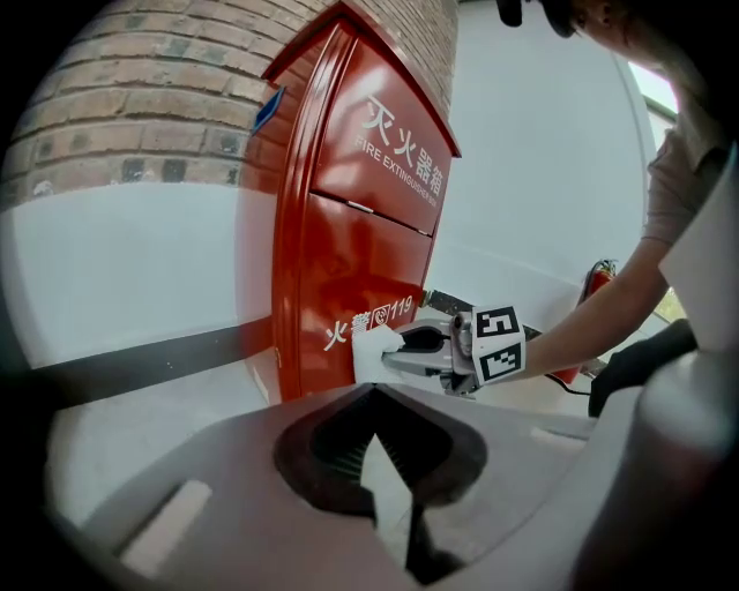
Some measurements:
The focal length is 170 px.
Of point (442, 398) and point (525, 304), which has the smaller depth?
a. point (525, 304)
b. point (442, 398)
=> b
Point (525, 304) to point (377, 339), how far?
a. 80.2cm
b. 168.0cm
c. 55.5cm
d. 116.1cm
=> a
Is point (377, 339) further back in the scene than point (440, 311)?
a. No
b. Yes
=> a
I'd like the distance from the camera to point (359, 234).
a. 26.3cm
b. 18.1cm
c. 38.3cm
=> b
Which has more distance from the camera: point (378, 349) or point (330, 394)?
a. point (378, 349)
b. point (330, 394)
=> a
